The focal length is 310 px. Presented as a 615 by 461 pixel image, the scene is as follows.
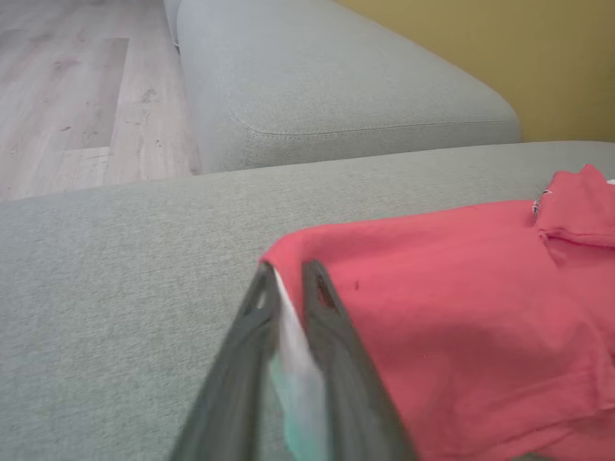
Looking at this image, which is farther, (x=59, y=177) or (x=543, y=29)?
(x=59, y=177)

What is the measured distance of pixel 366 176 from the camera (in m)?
0.300

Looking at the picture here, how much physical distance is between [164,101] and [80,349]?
1270mm

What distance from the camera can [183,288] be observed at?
17.8cm

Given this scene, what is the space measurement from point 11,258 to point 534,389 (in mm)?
298

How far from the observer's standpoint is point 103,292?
0.171 metres

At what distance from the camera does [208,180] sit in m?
0.275

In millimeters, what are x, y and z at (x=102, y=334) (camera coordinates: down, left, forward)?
(54, 107, 153)

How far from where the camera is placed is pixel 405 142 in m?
0.495

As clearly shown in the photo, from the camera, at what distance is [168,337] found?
15.5cm

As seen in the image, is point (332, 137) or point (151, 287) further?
point (332, 137)

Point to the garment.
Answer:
(489, 308)

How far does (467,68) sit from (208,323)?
821 millimetres

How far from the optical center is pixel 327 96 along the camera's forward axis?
1.575 ft

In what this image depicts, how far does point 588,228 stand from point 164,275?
275mm

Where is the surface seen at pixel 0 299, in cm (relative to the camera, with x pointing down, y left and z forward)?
(3.9, 17.4, 16.1)

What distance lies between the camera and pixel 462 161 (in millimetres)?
342

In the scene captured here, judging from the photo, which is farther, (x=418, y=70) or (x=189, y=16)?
(x=189, y=16)
